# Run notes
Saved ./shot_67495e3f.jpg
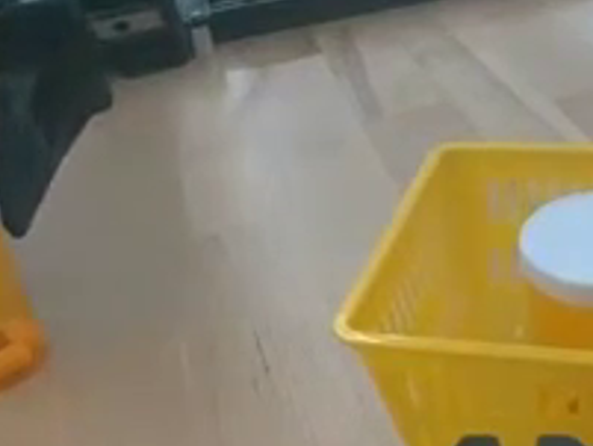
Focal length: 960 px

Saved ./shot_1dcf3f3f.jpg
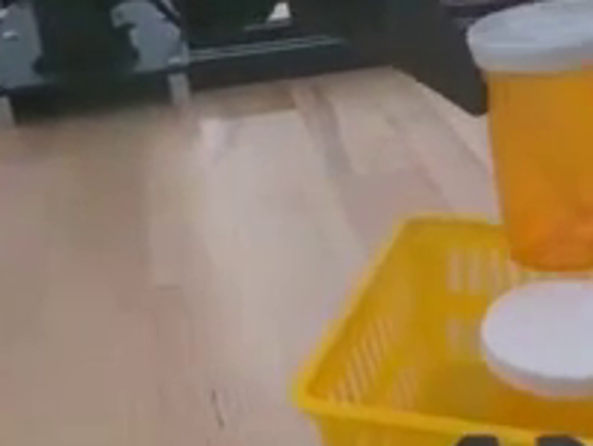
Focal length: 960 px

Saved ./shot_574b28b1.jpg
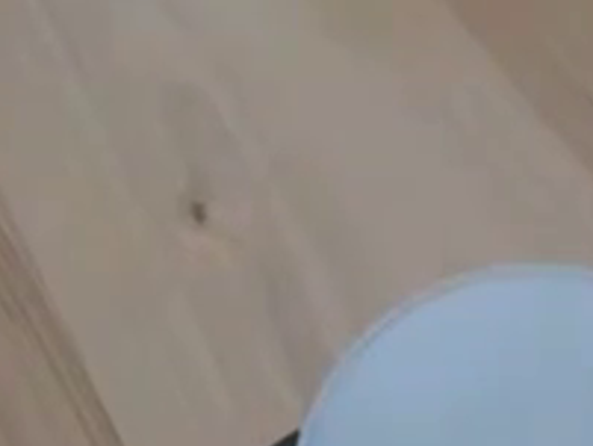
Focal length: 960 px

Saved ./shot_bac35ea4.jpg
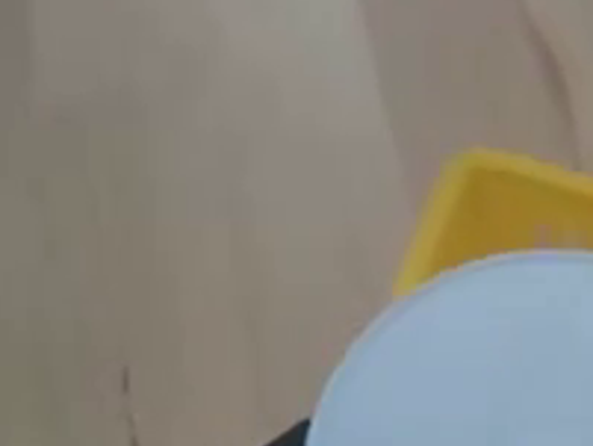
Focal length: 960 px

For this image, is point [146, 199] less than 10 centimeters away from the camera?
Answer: no
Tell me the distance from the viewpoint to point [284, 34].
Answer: about 28.7 centimeters
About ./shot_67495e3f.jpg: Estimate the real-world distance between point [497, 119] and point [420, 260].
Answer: about 21.0 centimeters
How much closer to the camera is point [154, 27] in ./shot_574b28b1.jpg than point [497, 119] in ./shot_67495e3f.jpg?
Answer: 27.1 centimeters
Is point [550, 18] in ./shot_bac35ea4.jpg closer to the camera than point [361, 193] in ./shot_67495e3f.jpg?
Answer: yes
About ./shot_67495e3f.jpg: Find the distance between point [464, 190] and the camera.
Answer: about 31.7 centimeters
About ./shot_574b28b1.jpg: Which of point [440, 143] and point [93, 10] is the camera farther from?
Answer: point [93, 10]
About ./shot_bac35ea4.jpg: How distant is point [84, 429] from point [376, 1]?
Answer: about 15.3 centimeters
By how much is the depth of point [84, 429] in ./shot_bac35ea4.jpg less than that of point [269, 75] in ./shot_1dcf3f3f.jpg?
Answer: 44.1 centimeters
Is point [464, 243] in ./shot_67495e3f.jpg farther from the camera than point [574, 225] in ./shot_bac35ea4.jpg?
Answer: yes
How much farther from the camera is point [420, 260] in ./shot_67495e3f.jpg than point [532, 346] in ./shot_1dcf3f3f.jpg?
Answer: 5.1 centimeters
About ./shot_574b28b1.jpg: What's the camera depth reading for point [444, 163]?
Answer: about 17.7 centimeters
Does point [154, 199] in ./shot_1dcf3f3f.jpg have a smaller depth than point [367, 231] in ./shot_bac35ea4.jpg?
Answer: no
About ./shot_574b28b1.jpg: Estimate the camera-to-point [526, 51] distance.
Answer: about 18.9 centimeters
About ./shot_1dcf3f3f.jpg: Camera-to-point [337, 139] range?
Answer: about 55.7 centimeters
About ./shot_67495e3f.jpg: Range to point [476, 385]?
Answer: about 23.4 centimeters
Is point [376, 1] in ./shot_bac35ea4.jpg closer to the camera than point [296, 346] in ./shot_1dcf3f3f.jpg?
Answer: yes
